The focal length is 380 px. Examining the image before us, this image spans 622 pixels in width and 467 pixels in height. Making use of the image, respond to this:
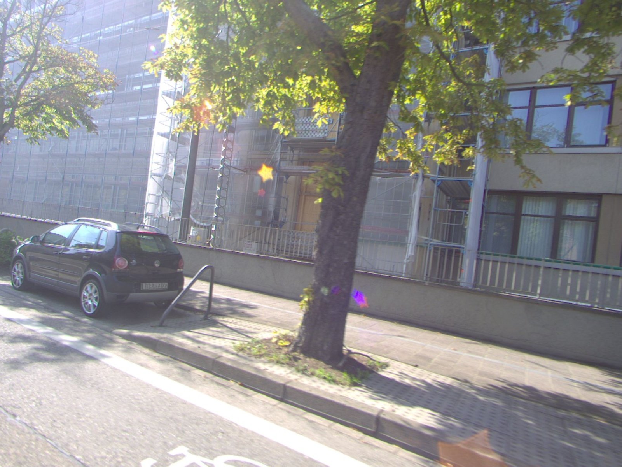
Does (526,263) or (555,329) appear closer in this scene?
(555,329)

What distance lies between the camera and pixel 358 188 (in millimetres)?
4684

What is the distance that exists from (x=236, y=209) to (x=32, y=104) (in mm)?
8694

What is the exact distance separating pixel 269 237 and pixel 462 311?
9363 millimetres

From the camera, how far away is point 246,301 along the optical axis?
8.64 metres

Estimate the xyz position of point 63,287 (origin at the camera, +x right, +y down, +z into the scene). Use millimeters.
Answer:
(-4285, 896, 6452)

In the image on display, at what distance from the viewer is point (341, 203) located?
15.5ft

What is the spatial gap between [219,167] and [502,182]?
12.0 metres

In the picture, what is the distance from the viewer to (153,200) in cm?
1910

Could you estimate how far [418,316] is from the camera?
820 cm

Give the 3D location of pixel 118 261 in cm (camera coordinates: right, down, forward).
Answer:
(-309, 43, 603)

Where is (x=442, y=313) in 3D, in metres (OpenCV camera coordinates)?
(2.71, 1.60, 7.97)

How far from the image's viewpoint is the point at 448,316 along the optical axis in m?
7.90

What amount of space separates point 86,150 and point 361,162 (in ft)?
95.9

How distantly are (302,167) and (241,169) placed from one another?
9.86ft

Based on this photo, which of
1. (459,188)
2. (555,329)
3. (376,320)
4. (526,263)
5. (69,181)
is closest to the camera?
(555,329)

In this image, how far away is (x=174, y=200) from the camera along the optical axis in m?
18.4

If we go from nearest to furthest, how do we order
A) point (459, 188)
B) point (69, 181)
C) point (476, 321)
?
1. point (476, 321)
2. point (459, 188)
3. point (69, 181)

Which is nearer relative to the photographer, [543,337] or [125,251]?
[125,251]

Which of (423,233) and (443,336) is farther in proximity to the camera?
(423,233)

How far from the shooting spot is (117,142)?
85.2ft

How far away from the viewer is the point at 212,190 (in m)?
17.3

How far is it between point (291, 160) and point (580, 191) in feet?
36.6
